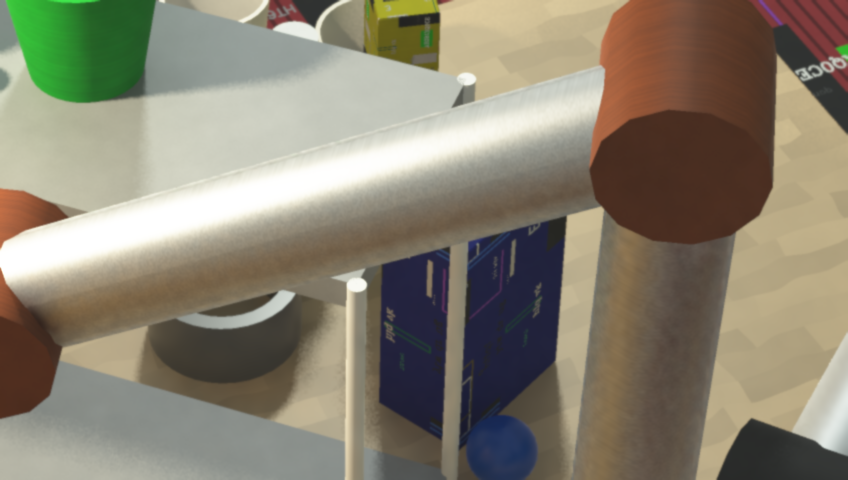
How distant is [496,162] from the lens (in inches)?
46.68

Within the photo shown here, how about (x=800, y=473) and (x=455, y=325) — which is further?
(x=455, y=325)

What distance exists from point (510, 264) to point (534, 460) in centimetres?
12.0

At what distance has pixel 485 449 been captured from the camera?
1799 mm

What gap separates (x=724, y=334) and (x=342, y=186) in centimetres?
74.0

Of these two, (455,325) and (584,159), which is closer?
(584,159)

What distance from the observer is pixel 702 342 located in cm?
123.5

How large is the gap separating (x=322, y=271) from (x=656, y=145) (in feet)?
0.56

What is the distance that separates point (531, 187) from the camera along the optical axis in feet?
3.88

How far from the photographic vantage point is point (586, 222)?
1991mm

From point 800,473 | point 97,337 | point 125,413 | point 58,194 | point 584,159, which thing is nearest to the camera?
point 800,473

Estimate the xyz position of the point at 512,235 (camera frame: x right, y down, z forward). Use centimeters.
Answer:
(5.1, -0.3, 176.5)

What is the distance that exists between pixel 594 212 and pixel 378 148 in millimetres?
791

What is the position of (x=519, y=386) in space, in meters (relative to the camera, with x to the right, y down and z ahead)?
(0.058, 0.089, 1.873)

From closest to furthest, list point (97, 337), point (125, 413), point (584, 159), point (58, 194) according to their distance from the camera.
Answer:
point (584, 159) → point (97, 337) → point (58, 194) → point (125, 413)

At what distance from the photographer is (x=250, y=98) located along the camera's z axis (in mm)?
1582

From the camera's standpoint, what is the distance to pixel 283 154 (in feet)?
5.09

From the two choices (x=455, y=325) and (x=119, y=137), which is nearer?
(x=119, y=137)

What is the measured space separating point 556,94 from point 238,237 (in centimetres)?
15.2

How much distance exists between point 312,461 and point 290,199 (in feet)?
1.97

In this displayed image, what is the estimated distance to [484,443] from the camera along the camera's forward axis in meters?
1.80

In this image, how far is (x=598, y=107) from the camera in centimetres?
116.5

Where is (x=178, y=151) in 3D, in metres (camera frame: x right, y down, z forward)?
(-0.124, -0.045, 1.552)
